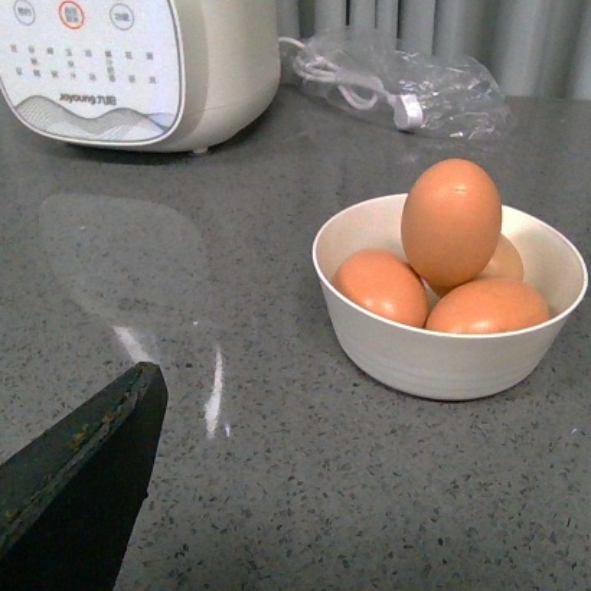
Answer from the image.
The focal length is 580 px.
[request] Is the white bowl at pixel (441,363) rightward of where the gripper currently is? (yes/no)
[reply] Yes
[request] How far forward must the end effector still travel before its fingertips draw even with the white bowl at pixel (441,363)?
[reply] For the fingertips to be even with the white bowl at pixel (441,363), the arm must advance 9.0 centimetres.
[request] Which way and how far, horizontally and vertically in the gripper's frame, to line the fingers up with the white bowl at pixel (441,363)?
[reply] Aligning the claw with the white bowl at pixel (441,363) in the tool frame takes 3.0 centimetres to the right and 7.5 centimetres down.
